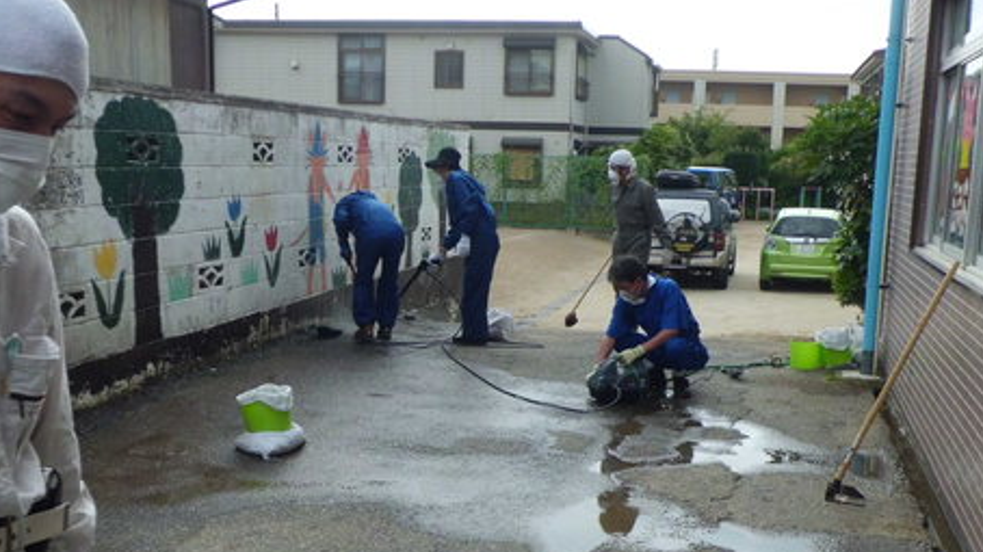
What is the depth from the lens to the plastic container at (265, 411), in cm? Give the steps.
Opposite edges: (237, 403), (293, 403)
True span parallel to the image plane ≈ 33.2 cm
Apparent span = 293 − 237 = 56 px
Focal length ≈ 1230 px
Distance = focal length × true span ÷ apparent span = 1230 × 33.2 ÷ 56 = 729.2 cm
